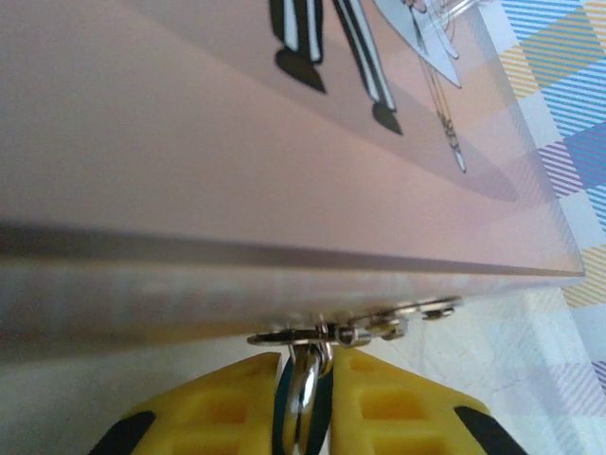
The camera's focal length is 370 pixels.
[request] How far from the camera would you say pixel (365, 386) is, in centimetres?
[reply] 7.0 cm
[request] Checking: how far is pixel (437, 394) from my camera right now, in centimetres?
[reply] 6.7 cm
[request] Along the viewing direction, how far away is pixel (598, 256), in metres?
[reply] 0.574 m
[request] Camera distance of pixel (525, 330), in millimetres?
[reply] 357 mm
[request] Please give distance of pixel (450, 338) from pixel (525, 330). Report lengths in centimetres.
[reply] 18.1 cm
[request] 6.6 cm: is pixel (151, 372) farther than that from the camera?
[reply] Yep
